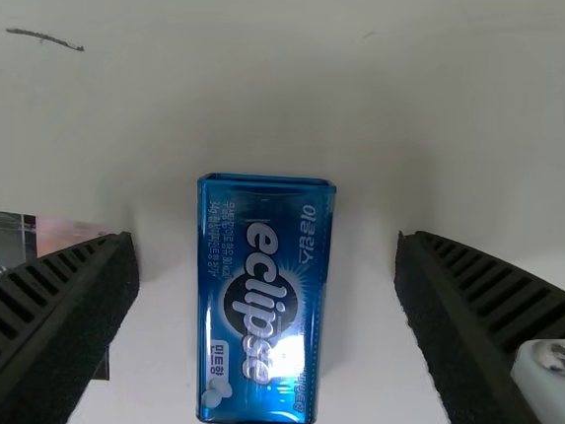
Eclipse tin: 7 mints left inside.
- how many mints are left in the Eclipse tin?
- There are 7 mints left in the tin.
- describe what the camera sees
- A shiny blue Eclipse tin with Korean text lies on a pale surface between two black ribbed gripper fingers, with part of a dark and pinkish flat item at the left edge.
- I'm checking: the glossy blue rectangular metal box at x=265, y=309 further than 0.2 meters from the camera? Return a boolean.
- False
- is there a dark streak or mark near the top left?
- Yes, there's a short dark mark near the top left.
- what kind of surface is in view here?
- Plain whitish-grey surface
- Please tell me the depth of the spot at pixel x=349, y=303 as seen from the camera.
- ~0.136 meters.
